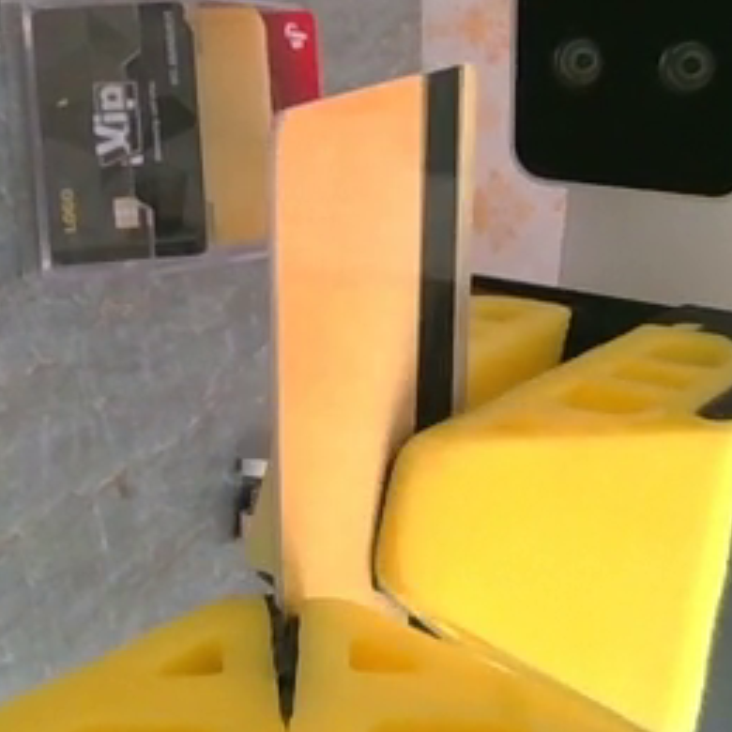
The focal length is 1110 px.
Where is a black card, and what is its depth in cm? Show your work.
Position in the image: (119, 133)
Opposite edges: (108, 3), (128, 261)
Size in pixels = sqrt((128 - 108)^2 + (261 - 3)^2) = 259 px
True size ≈ 9.3 cm
Depth = focal length * true size / size in pixels = 1110 * 9.3 / 259 = 39.9 cm
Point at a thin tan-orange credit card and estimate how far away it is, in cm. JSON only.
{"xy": [370, 161], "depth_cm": 10.0}
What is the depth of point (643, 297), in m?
0.186
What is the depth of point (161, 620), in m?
0.471
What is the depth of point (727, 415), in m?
0.117
